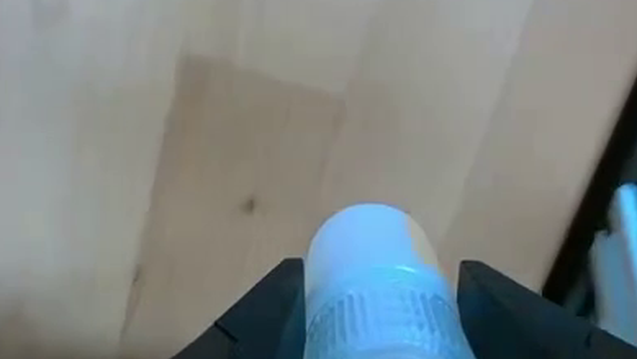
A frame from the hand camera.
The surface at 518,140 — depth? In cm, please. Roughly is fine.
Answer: 17 cm
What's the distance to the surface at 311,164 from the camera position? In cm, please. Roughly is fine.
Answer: 16 cm
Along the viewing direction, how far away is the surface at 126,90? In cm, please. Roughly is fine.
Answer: 15 cm
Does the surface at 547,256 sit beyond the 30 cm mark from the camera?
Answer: nope
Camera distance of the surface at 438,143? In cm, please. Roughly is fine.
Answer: 17 cm
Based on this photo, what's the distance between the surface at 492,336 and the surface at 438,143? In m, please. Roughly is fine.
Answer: 0.09 m
